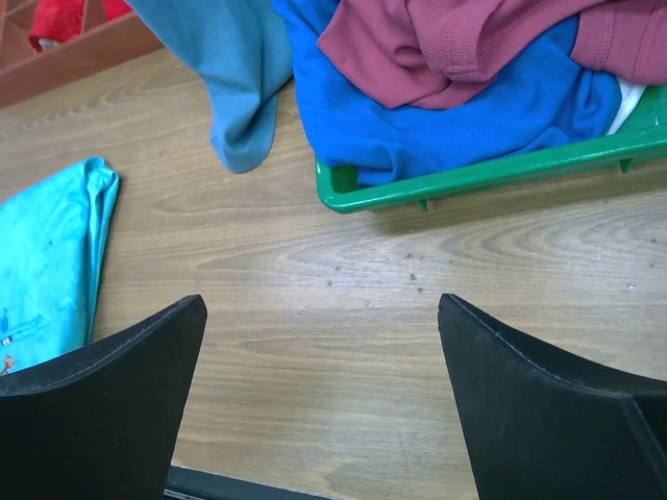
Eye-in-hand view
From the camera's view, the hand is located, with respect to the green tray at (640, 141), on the left.
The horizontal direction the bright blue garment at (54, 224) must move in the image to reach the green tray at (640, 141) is right.
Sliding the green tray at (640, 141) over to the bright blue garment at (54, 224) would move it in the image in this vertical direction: down.
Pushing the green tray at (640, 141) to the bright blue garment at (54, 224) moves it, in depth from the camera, farther
